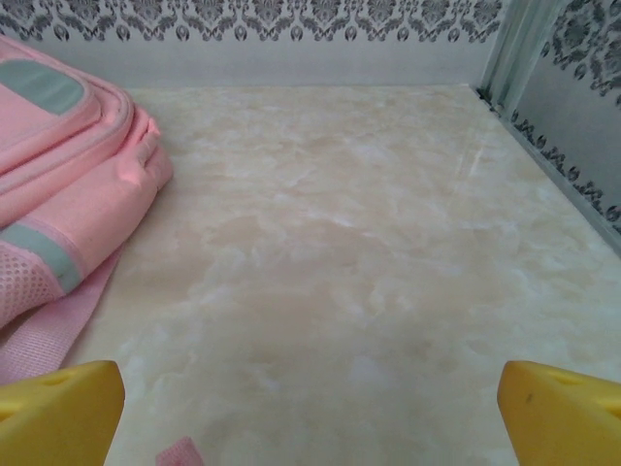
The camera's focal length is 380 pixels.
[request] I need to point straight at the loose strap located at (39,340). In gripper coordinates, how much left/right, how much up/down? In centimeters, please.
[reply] 13.4 left, 5.4 down
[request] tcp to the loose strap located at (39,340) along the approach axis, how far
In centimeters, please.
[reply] 7.7
